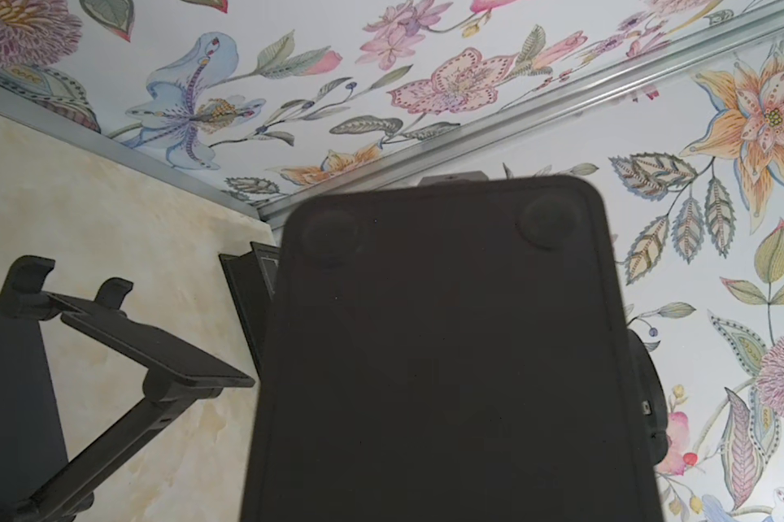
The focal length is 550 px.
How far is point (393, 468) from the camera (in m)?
0.081
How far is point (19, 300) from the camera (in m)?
0.239
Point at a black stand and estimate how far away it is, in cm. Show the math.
Position in the image: (6, 486)
Edges: (23, 256), (99, 484)
Size in the image = √((99 − 23)² + (484 − 256)²) = 240 px
Physical size ≈ 10.4 cm
Distance = focal length × physical size / size in the image = 550 × 10.4 / 240 = 23.8 cm
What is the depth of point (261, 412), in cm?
8.5
